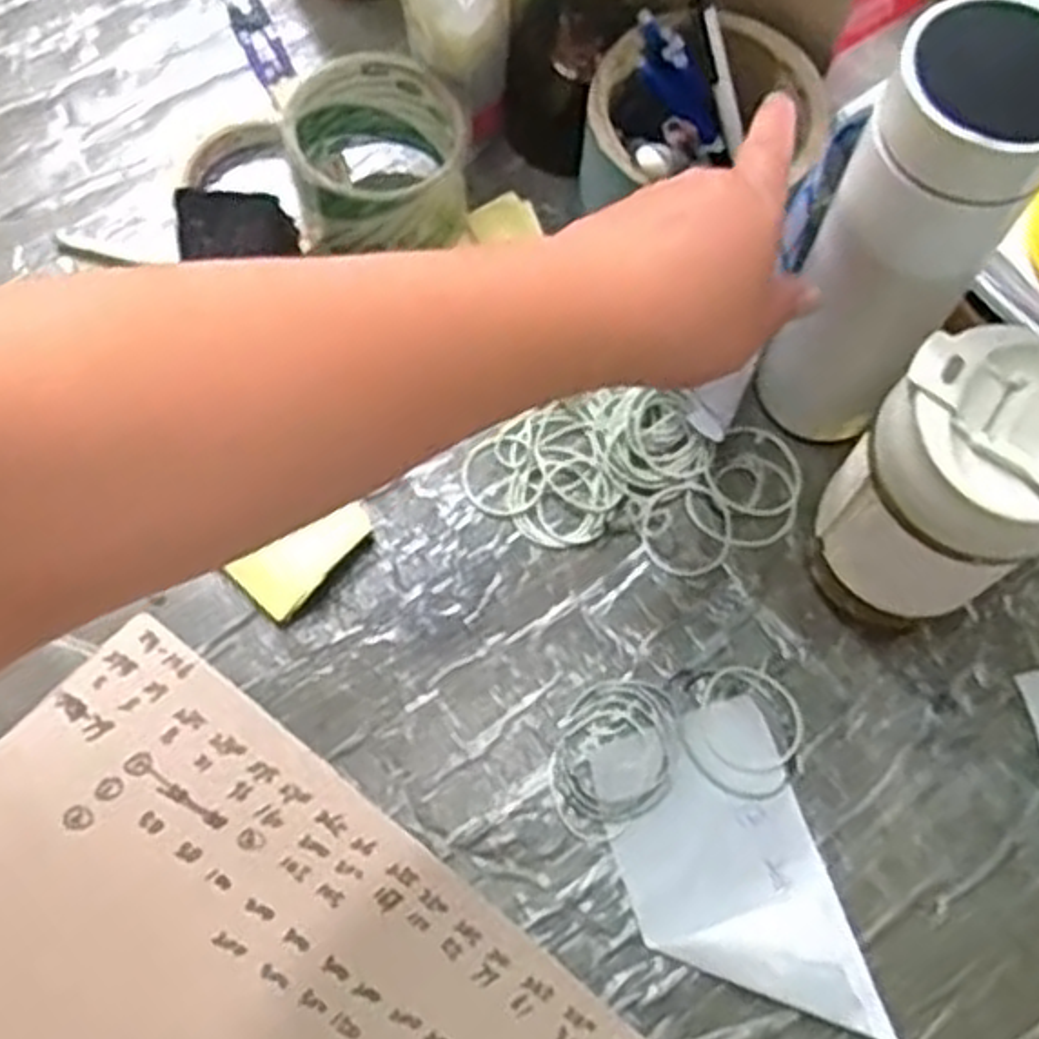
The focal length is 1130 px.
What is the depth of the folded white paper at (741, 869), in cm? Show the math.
Endpoints: (739, 694), (882, 1038)
Physical size ≈ 15.8 cm
Apparent size = sqrt((882 - 739)^2 + (1038 - 694)^2) = 373 px
Distance = focal length * physical size / apparent size = 1130 * 15.8 / 373 = 47.9 cm
